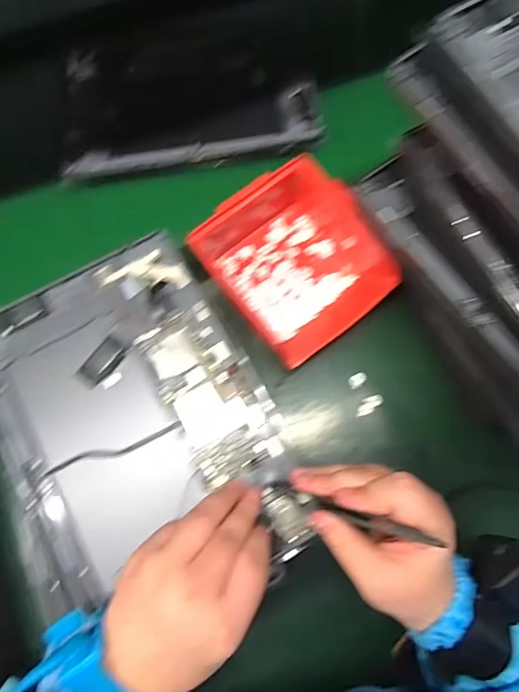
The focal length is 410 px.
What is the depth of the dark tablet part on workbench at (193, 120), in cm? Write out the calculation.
Opposite edges: (67, 117), (316, 85)
True size: about 26.1 cm
Size in pixels = sqrt((316 - 67)^2 + (117 - 85)^2) = 251 px
Depth = focal length * true size / size in pixels = 410 * 26.1 / 251 = 42.6 cm
